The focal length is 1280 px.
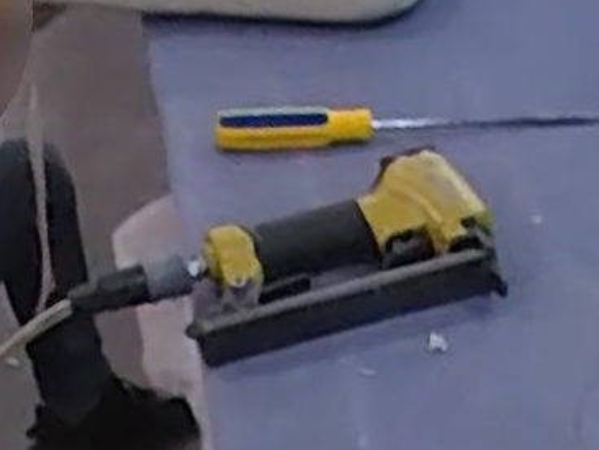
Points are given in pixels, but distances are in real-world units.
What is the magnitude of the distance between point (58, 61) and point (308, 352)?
846 millimetres

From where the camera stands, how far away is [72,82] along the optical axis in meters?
1.496

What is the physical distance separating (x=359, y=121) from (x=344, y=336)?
260mm

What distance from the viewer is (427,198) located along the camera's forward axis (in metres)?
0.811

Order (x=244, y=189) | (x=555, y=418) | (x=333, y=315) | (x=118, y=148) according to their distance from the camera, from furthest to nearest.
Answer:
(x=118, y=148), (x=244, y=189), (x=333, y=315), (x=555, y=418)

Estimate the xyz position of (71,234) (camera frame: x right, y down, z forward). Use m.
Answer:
(-0.290, 0.012, 1.661)

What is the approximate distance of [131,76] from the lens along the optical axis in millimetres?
1399

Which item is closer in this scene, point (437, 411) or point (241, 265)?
point (437, 411)

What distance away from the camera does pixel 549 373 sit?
71.4 centimetres

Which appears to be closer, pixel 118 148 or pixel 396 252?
pixel 396 252

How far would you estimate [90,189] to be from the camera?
1.574 m

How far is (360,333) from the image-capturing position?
74.3cm

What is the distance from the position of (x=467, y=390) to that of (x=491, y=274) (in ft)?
0.293

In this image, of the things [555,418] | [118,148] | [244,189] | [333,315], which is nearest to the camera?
[555,418]

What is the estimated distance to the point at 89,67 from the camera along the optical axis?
1443 millimetres

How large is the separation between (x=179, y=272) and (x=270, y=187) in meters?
0.180

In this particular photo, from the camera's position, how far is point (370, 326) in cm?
75.2

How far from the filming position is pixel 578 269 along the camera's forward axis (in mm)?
801

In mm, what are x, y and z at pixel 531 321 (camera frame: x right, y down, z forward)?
(138, 58, 761)

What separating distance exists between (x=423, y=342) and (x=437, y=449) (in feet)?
0.267

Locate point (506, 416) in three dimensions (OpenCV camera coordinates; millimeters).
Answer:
(112, 103, 691)

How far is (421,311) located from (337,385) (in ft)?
0.256

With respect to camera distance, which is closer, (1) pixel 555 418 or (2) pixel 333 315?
(1) pixel 555 418
